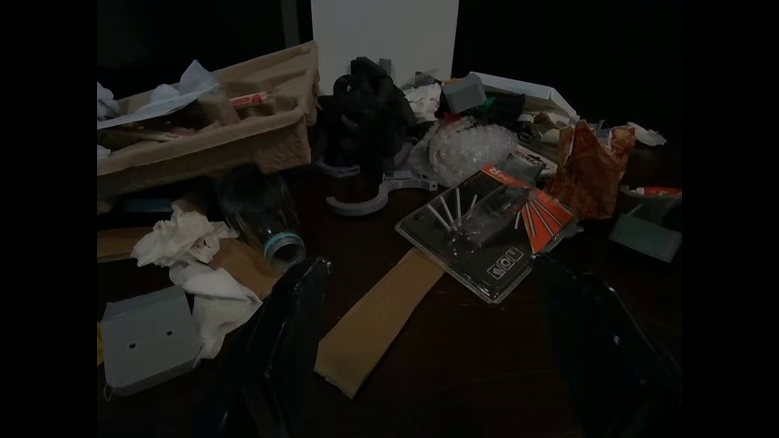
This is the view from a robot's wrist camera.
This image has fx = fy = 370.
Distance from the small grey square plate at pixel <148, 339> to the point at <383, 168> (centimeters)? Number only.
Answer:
28.1
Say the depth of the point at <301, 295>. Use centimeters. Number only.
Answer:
8.5
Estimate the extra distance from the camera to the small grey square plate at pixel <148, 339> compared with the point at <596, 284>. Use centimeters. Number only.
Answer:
14.0
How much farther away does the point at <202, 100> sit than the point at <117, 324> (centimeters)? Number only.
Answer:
11.9
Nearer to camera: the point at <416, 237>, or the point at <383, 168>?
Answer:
point at <416, 237>
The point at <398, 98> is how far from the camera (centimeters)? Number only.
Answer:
40.6
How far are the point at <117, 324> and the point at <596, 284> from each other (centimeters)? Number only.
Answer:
27.0
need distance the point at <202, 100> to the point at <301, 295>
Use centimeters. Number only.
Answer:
33.7
